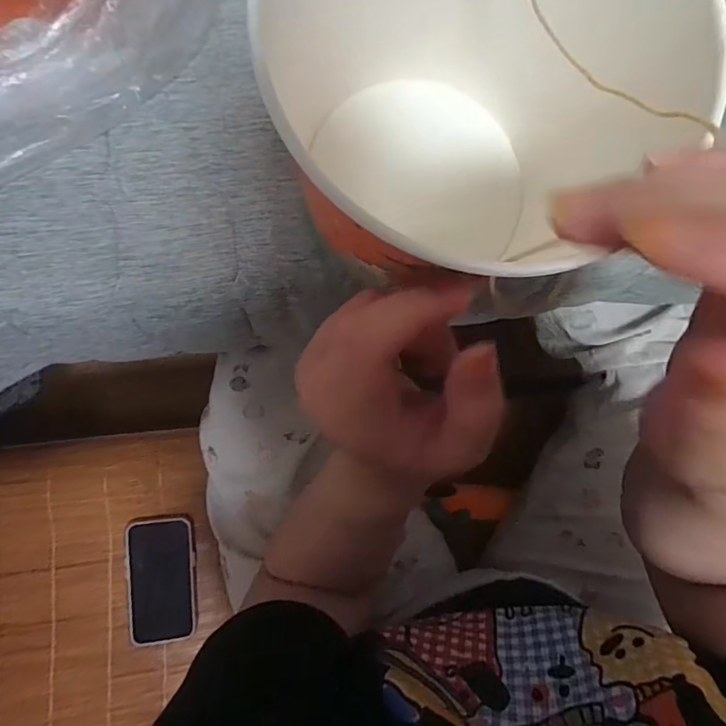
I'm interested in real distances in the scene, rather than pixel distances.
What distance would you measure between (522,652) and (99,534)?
49.3cm

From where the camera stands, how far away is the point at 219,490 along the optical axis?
45.2cm

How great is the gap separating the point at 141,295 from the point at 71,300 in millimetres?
37

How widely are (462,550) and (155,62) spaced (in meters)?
0.55

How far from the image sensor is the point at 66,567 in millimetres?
574

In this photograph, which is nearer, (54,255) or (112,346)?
(54,255)

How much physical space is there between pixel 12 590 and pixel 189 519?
206 mm

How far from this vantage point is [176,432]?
59.7 cm

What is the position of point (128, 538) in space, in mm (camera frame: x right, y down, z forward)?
(-281, 210, 577)

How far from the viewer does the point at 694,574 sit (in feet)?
0.94

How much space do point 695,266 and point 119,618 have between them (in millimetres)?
690

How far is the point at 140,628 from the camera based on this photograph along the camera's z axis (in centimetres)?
57.3

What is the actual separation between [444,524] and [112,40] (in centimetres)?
53.9

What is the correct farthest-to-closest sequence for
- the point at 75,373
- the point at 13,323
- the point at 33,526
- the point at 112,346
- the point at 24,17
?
the point at 75,373 → the point at 33,526 → the point at 112,346 → the point at 13,323 → the point at 24,17

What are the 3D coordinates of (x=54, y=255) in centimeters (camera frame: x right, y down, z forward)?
(-16.9, -5.9, 26.4)

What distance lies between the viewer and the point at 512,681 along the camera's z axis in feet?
1.02

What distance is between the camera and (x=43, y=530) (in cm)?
56.1

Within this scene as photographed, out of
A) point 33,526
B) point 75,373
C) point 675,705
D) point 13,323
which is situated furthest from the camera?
point 75,373

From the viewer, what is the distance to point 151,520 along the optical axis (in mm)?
590

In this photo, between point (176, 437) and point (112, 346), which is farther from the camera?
point (176, 437)

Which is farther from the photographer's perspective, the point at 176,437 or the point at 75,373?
the point at 75,373

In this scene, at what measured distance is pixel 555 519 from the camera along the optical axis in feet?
1.67

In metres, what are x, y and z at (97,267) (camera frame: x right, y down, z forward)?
(-0.149, -0.053, 0.270)
